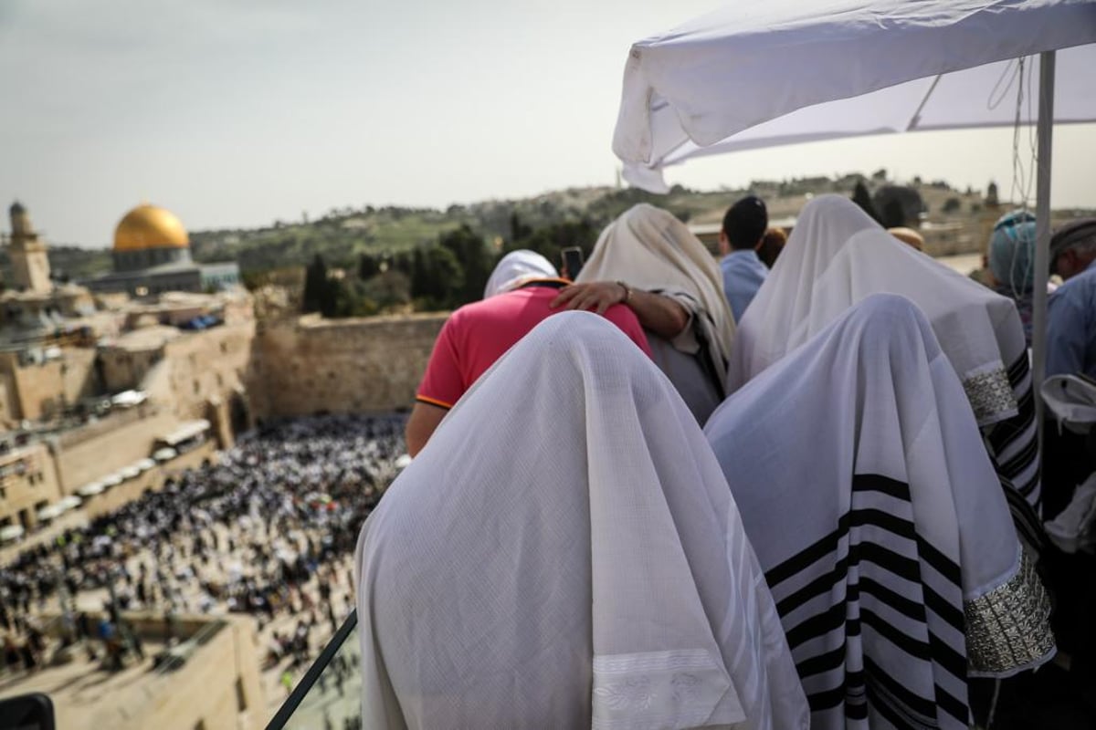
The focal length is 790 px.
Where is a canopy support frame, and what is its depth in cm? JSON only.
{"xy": [1041, 237], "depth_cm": 234.2}
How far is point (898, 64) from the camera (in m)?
1.801
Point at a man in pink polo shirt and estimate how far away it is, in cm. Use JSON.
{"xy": [495, 336], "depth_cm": 216.8}
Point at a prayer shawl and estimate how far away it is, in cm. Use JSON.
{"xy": [948, 303], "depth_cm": 191.5}
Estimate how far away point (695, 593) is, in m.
1.271
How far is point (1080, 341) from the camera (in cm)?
248.9
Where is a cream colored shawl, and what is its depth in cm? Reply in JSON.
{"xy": [667, 274], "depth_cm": 271.5}
